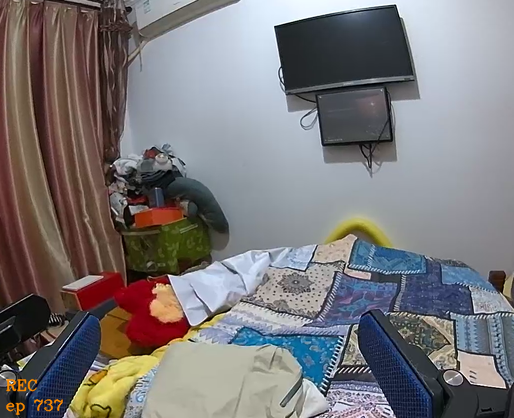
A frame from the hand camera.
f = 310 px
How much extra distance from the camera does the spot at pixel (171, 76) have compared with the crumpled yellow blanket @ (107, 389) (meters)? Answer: 1.641 meters
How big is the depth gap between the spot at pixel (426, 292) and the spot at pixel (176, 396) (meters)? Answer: 0.297 meters
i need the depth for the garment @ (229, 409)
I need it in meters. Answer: 0.391 meters
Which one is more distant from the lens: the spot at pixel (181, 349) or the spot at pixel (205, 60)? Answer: the spot at pixel (205, 60)
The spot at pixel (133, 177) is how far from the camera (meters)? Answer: 2.072 meters
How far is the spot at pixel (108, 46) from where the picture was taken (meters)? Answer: 1.987 meters
